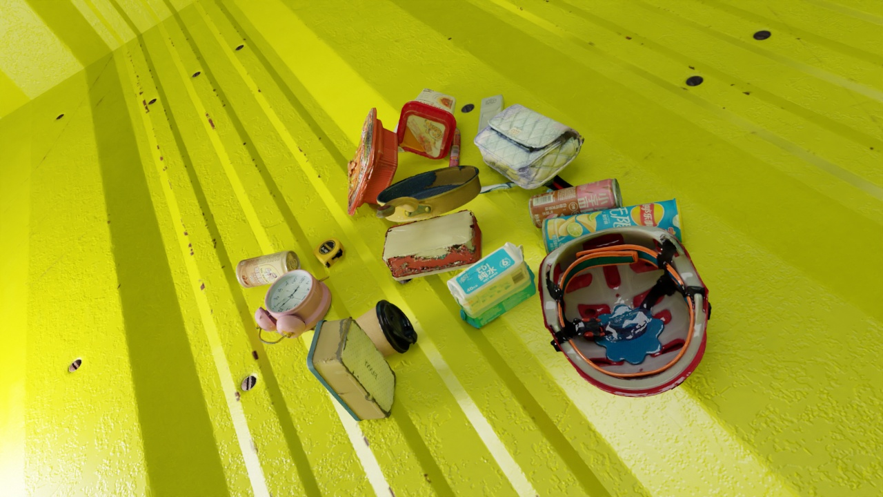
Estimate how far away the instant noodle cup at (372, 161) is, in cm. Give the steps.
Opposite edges: (381, 123), (348, 213)
True size: about 19.6 cm
Apparent size = sqrt((381 - 348)^2 + (213 - 123)^2) = 96 px
Focal length: about 630 px
Distance = focal length * true size / apparent size = 630 * 19.6 / 96 = 128.6 cm
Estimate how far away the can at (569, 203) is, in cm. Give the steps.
Opposite edges: (530, 213), (620, 189)
True size: about 15.6 cm
Apparent size = sqrt((620 - 530)^2 + (213 - 189)^2) = 93 px
Distance = focal length * true size / apparent size = 630 * 15.6 / 93 = 105.7 cm
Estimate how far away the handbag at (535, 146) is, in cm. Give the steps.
Opposite edges: (489, 120), (562, 170)
True size: about 16.5 cm
Apparent size = sqrt((562 - 489)^2 + (170 - 120)^2) = 88 px
Distance = focal length * true size / apparent size = 630 * 16.5 / 88 = 118.1 cm
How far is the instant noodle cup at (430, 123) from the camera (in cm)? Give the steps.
Opposite edges: (426, 88), (426, 157)
True size: about 14.5 cm
Apparent size = 157 - 88 = 69 px
Distance = focal length * true size / apparent size = 630 * 14.5 / 69 = 132.4 cm
